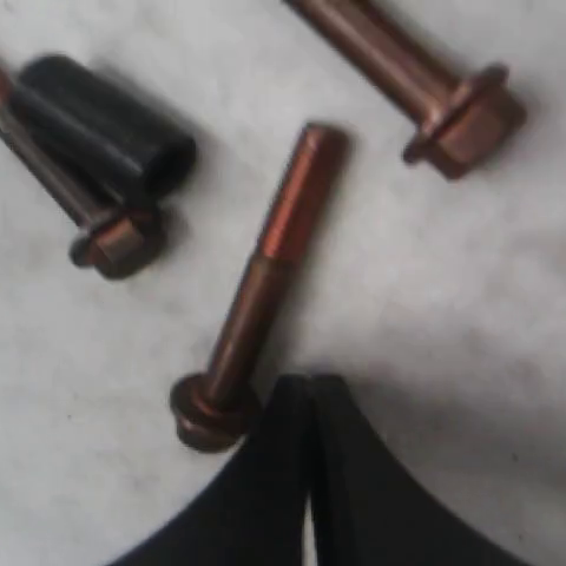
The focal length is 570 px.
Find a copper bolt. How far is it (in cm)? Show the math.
Location: (215, 403)
Opposite edges: (192, 446), (347, 140)
Span in the image = √((347 - 192)² + (446 - 140)²) = 343 px
Actual span ≈ 7.2 cm
Depth = focal length · actual span / span in the image = 570 · 7.2 / 343 = 12.0 cm
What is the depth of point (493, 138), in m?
0.085
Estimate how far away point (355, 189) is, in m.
0.109
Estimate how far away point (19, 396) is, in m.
0.167
